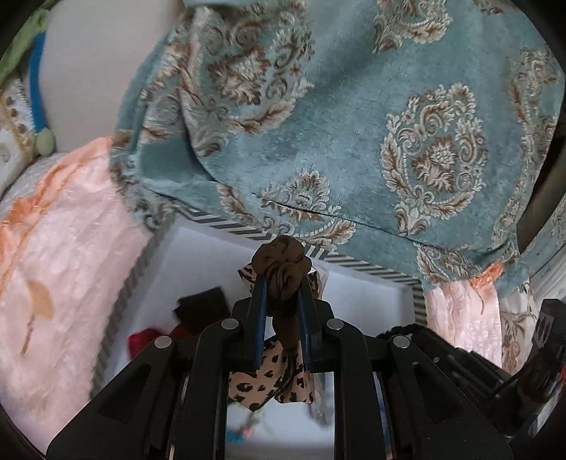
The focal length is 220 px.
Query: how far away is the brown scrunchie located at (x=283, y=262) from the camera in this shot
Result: 0.117 m or so.
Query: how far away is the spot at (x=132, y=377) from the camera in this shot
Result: 0.046 m or so.
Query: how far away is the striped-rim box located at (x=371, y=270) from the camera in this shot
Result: 0.248 m or so.
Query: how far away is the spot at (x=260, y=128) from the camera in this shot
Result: 0.249 m or so.
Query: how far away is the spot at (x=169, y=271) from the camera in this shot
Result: 0.210 m or so.
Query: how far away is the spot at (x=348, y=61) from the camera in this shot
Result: 0.185 m or so.
